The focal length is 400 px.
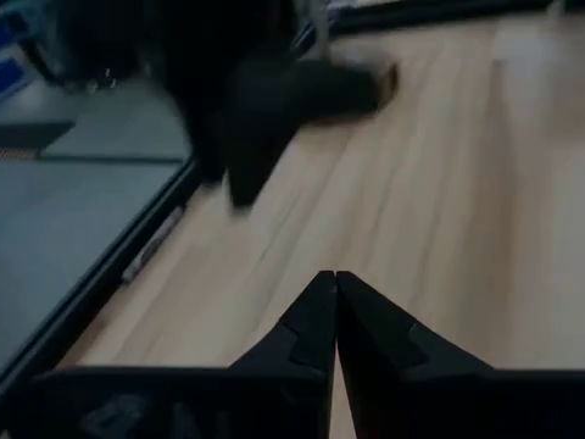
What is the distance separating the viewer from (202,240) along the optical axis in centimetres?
32.6

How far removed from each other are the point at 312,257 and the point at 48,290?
1.741 m

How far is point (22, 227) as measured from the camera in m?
2.096

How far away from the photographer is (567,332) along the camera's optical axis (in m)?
0.194

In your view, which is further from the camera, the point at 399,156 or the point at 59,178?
the point at 59,178

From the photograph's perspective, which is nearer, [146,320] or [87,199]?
[146,320]

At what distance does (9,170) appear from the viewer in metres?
2.701

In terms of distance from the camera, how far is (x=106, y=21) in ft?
0.478

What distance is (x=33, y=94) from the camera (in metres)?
3.927

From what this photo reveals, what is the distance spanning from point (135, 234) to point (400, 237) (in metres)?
0.210

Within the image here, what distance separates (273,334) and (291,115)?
0.085 m

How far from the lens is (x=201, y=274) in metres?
0.297

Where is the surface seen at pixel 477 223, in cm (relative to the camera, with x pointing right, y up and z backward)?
(12.3, -0.3, -26.0)

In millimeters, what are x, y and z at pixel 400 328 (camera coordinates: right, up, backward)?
(20, -20, -71)

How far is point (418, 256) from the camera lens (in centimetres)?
25.4

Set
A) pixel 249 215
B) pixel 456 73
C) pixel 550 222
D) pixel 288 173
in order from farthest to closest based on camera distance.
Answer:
pixel 456 73
pixel 288 173
pixel 249 215
pixel 550 222

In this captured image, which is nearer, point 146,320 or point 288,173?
point 146,320

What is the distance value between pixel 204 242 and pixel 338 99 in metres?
0.213

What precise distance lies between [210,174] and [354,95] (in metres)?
0.128

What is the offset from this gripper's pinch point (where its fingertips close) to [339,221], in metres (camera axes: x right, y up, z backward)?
(0.023, 0.019, -0.190)

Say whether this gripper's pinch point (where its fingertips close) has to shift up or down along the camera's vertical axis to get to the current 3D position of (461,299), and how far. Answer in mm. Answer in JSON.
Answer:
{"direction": "down", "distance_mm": 26}

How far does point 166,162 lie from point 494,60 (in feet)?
6.554

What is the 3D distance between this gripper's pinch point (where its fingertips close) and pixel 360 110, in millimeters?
72

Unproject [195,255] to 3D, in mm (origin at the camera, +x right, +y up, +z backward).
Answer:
(-77, -29, -315)

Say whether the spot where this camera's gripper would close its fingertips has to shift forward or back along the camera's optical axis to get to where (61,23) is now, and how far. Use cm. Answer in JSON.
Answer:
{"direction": "forward", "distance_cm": 2.9}

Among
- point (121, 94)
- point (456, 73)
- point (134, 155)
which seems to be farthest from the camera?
point (121, 94)

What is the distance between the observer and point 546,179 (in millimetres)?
270
